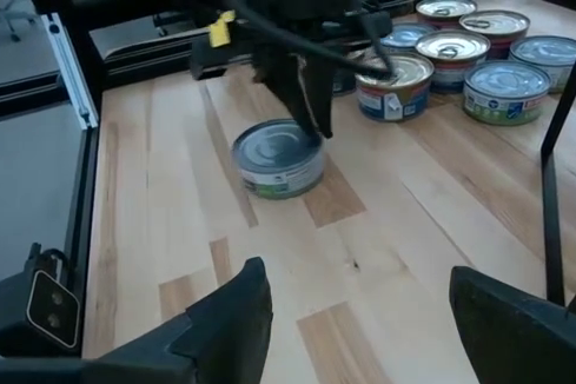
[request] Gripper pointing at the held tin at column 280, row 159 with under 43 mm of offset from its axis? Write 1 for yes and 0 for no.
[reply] 0
